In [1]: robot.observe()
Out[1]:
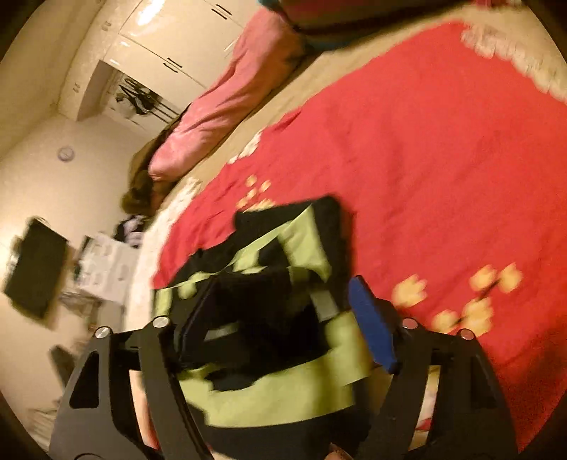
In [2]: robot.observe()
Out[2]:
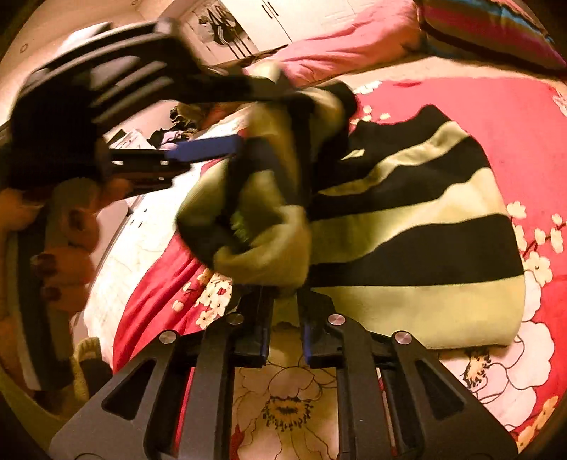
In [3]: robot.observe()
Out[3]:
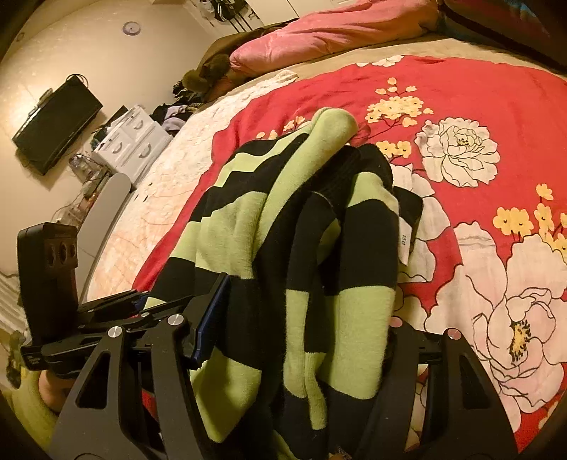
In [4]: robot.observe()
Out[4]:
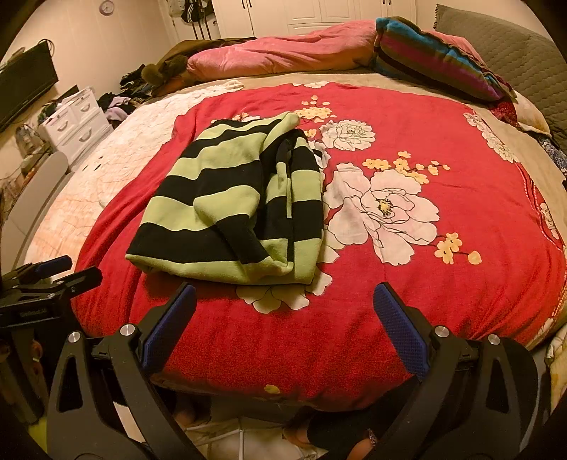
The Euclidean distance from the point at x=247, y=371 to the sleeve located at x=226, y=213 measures 5.5 inches.
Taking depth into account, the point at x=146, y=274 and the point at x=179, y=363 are 4.8 inches apart.
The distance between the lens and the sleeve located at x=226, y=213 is 7.1 inches.
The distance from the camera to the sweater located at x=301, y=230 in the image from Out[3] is 3.5 inches.
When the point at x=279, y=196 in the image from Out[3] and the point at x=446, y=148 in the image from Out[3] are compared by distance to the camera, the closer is the point at x=279, y=196 in the image from Out[3].
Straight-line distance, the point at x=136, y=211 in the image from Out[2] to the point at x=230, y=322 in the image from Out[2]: 36.6 inches.
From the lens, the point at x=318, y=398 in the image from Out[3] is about 2.6 inches away.
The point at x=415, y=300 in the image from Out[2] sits 4.3 inches from the camera.
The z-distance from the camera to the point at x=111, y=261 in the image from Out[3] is 19.1 inches.
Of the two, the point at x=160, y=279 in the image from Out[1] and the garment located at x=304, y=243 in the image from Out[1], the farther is the point at x=160, y=279 in the image from Out[1].
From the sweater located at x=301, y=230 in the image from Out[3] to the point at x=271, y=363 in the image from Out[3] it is 2.4 inches.
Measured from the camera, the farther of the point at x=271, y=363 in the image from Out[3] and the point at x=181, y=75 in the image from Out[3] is the point at x=181, y=75 in the image from Out[3].
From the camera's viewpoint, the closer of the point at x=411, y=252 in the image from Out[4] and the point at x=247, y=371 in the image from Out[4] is the point at x=247, y=371 in the image from Out[4].
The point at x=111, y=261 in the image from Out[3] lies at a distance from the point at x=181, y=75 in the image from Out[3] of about 95.7 inches.
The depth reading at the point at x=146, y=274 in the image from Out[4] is 9.1 inches.
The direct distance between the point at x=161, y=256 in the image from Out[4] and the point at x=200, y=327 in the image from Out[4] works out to 3.2 inches.
